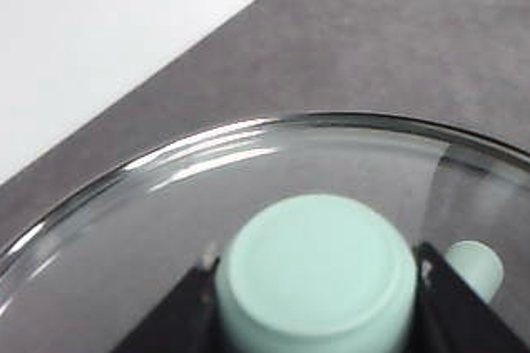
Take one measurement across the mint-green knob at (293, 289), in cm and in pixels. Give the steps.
Real span ≈ 2.9 cm
Opposite edges: (224, 255), (403, 344)
Span in the image = √((403 - 224)² + (344 - 255)²) = 200 px
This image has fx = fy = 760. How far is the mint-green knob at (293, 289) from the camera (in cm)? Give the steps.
Distance = focal length × real span / span in the image = 760 × 2.9 / 200 = 11.0 cm
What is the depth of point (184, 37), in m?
0.760
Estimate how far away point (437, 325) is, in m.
0.093
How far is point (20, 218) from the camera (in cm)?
59.6
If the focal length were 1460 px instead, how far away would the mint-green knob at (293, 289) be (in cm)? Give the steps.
Distance = focal length × real span / span in the image = 1460 × 2.9 / 200 = 21.2 cm
